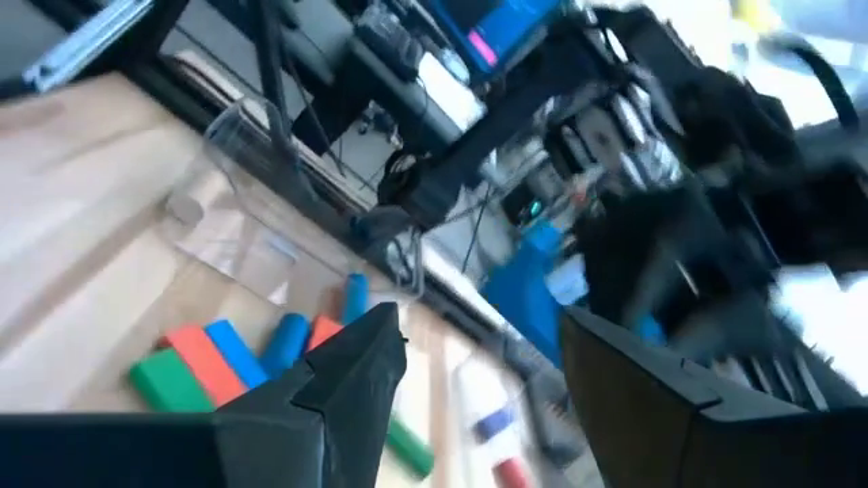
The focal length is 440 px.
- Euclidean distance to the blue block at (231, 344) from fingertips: 31.8 centimeters
